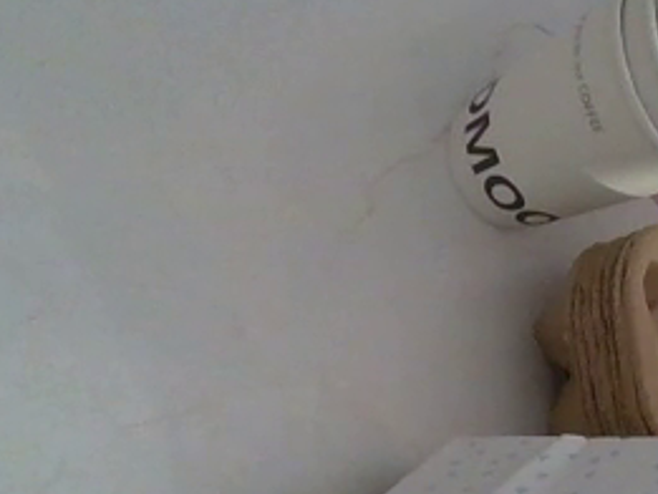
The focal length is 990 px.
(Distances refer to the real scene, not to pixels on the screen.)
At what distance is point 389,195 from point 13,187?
14.9cm

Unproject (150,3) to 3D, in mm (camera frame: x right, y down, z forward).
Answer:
(-61, -85, 376)

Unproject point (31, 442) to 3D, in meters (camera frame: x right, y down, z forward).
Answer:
(-0.087, 0.059, 0.306)

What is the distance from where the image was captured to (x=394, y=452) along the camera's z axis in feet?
1.239

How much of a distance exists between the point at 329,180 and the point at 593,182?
104mm

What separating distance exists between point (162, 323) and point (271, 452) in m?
0.057

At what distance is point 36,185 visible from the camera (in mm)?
332

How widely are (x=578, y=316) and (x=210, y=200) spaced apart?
0.492ft

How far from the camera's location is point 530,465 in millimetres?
297

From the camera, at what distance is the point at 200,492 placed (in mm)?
330

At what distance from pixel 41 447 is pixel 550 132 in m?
0.216

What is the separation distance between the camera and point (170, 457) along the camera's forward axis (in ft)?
1.076

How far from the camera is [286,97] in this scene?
398mm

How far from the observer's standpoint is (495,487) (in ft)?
0.963

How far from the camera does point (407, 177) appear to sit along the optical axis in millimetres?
422

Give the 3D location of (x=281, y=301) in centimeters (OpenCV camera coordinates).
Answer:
(-1.6, 2.0, 37.0)

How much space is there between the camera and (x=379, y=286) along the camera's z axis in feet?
1.301

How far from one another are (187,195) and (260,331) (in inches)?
2.10
